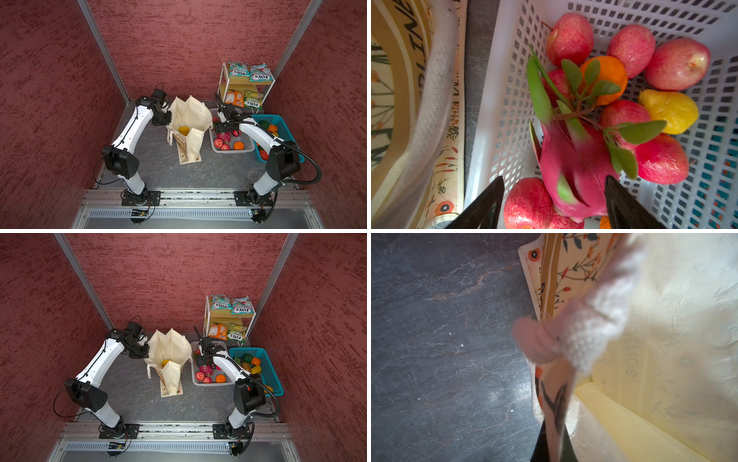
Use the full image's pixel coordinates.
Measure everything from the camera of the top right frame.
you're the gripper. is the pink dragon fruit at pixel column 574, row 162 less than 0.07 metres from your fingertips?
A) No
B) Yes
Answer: B) Yes
